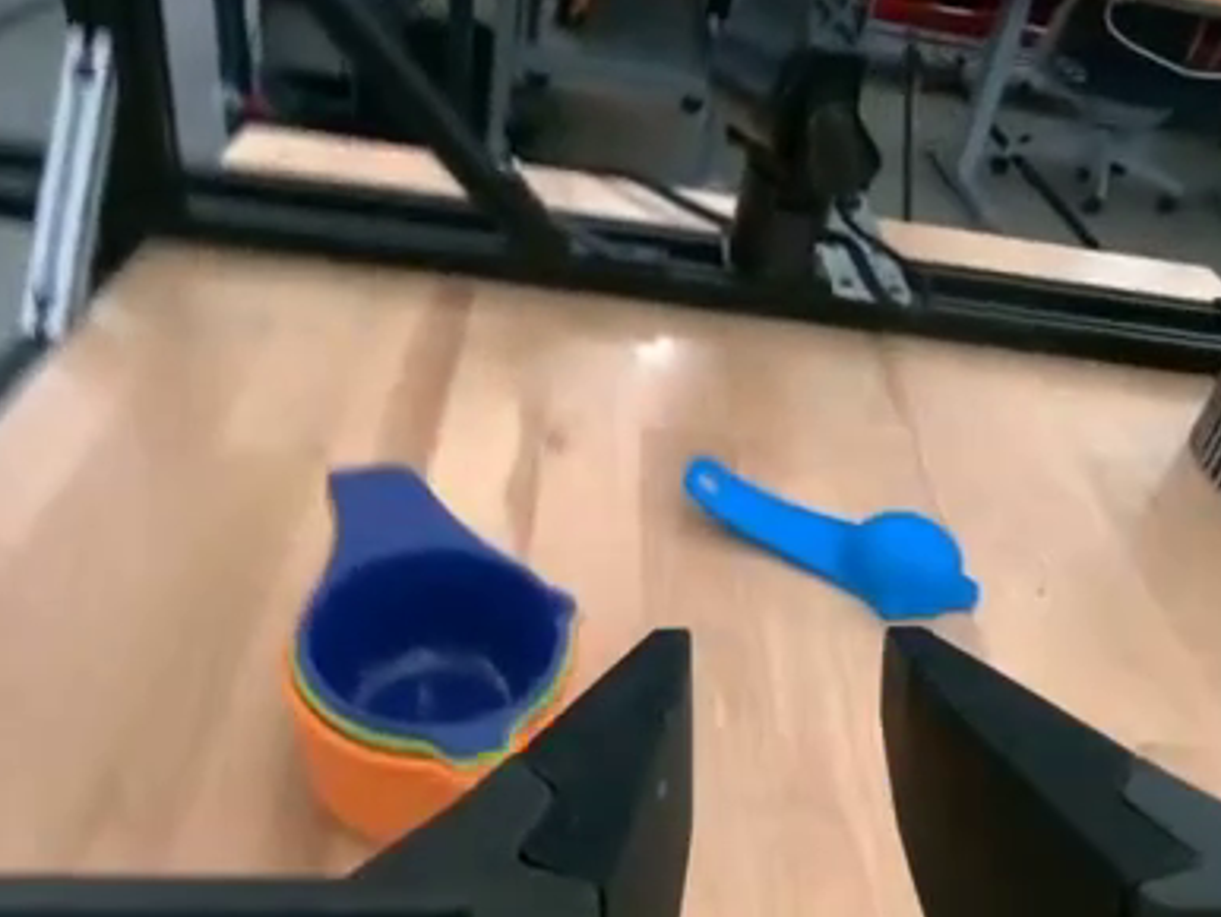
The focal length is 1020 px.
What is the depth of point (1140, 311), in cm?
66.9
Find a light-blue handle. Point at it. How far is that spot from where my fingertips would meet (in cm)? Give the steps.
Where the fingertips would meet: pixel (783, 666), depth ~ 10.9 cm
Light-blue handle: pixel (795, 532), depth ~ 44.0 cm
Forward = object depth - fingertip depth = 44.0 - 10.9 = 33.1 cm
Right of the fingertips ~ 3.7 cm
Down from the fingertips ~ -0.1 cm
Distance = sqrt(forward**2 + right**2 + down**2) = sqrt(33.1**2 + 3.7**2 + (-0.1)**2) = 33.3 cm
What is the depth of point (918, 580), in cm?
41.9
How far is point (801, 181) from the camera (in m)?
0.561
